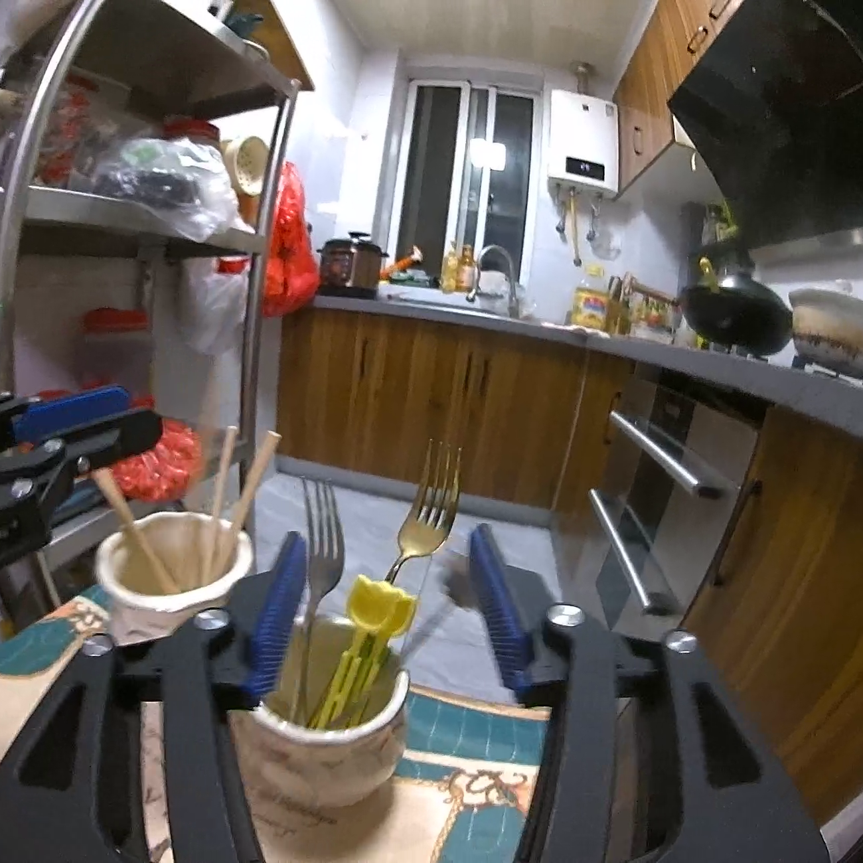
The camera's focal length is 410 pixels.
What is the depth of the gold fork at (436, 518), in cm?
21.4
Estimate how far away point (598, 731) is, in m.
0.05
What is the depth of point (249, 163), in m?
1.02
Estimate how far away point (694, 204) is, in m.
1.19
